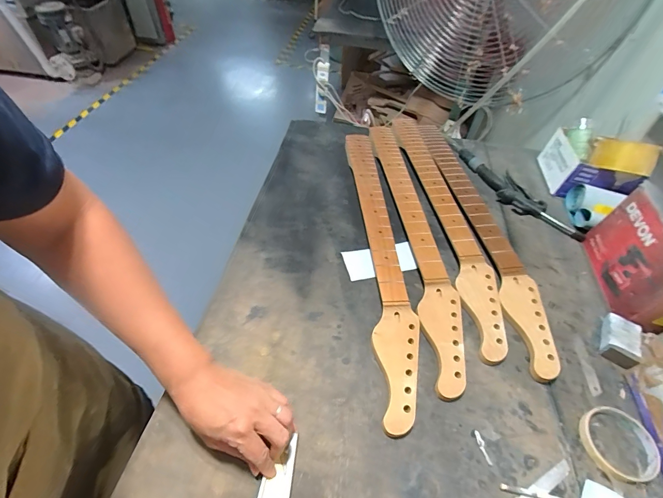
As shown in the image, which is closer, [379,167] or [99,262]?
[99,262]

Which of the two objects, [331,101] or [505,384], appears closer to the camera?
[505,384]

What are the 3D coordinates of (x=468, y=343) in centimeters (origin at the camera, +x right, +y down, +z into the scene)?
(21.2, 14.6, 51.2)

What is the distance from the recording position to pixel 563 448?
1.407 feet

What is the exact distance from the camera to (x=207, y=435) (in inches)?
13.78

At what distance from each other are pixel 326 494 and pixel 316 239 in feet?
1.288

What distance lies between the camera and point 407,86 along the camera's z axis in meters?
1.867

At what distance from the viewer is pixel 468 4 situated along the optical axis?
989 mm

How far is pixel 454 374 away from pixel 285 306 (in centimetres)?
27.2

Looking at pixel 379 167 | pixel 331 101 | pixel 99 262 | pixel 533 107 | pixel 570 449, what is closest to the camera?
pixel 99 262

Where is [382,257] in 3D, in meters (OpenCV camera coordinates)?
(0.089, 0.015, 0.582)

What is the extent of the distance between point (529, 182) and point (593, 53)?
448 millimetres

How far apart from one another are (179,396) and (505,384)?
0.434m

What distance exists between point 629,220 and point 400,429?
52.2 cm

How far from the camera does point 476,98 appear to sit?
3.738 ft

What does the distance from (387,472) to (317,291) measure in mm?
273

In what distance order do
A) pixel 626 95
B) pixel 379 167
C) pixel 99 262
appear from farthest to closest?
pixel 626 95
pixel 379 167
pixel 99 262

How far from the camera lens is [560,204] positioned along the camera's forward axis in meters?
0.731

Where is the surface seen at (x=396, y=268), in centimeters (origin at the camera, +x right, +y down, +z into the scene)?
(11.1, 3.4, 56.7)

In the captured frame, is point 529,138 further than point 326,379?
Yes

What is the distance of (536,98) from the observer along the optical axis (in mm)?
1054

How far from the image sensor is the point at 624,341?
19.70 inches

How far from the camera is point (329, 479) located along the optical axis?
39.4 centimetres
